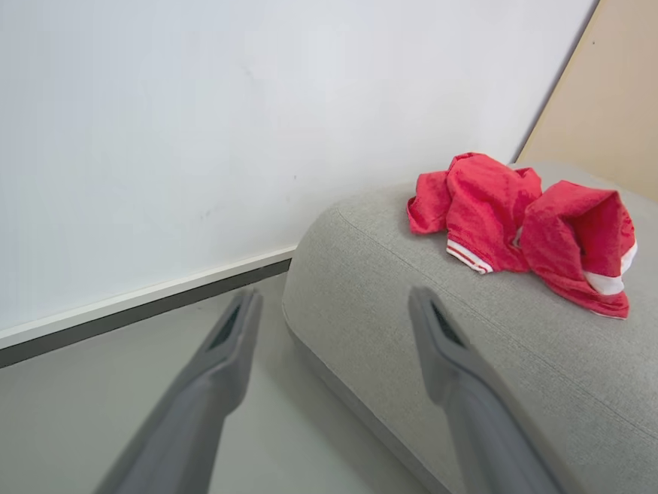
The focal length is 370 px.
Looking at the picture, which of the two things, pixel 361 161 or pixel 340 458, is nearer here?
pixel 340 458

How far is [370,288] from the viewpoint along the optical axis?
47.9cm

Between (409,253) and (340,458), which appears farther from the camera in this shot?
(340,458)

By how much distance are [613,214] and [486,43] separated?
805 millimetres

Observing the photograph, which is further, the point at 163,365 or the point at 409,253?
the point at 163,365

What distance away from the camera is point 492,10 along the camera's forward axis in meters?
0.931

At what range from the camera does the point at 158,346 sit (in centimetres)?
64.1

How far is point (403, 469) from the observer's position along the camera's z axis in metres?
0.561

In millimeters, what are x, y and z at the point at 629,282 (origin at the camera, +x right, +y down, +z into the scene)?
(404, 48, 480)

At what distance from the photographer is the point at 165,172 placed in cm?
56.7

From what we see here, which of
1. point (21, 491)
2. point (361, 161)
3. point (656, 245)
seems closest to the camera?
point (21, 491)

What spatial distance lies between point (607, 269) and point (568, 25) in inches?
51.27

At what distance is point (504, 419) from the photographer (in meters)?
0.067

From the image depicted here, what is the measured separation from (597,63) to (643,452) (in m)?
1.379

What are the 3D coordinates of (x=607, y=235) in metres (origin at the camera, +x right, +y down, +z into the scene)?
(0.302, -0.013, 0.392)

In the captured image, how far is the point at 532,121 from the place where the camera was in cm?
152.5

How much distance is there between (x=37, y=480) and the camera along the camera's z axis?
16.65 inches

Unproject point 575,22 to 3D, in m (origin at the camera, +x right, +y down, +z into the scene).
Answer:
(0.883, -0.803, 1.322)

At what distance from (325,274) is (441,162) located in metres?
0.810

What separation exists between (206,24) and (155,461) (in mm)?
570

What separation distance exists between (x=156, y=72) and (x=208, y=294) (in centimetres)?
43.1

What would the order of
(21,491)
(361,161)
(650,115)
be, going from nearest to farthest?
(21,491) → (361,161) → (650,115)

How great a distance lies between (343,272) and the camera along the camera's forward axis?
0.507 metres
